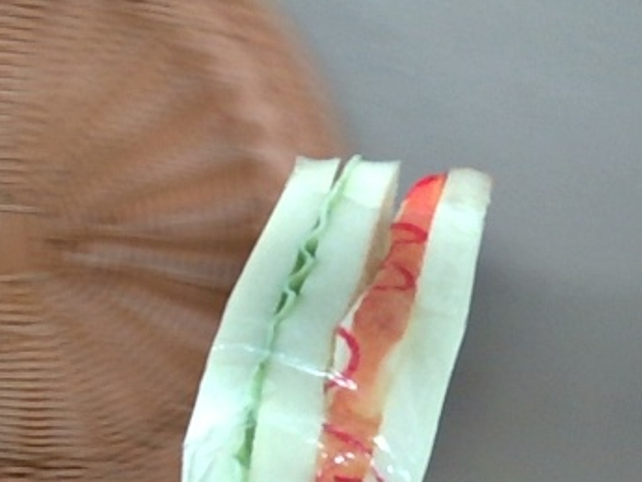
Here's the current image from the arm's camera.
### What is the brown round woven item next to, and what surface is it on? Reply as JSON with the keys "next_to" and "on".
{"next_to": "sandwich", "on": "grey surface"}

### Estimate depth: the surface at (367,427). (Unit: millimetres) No need to be exact. Leave out the unit.
115

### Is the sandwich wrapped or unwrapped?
The sandwich is wrapped in clear plastic.

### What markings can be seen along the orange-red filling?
It has curvy red squiggles along it.

### depth from camera for the surface at (540,334)
(Unit: millimetres) No need to be exact. Leave out the unit.
321

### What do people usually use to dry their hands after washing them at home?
A towel

### Give me the depth of the wrapped triangular sandwich at (332,406). (Unit: millimetres) No need to be exact. Leave out the unit.
117

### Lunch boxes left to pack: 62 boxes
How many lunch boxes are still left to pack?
62 boxes

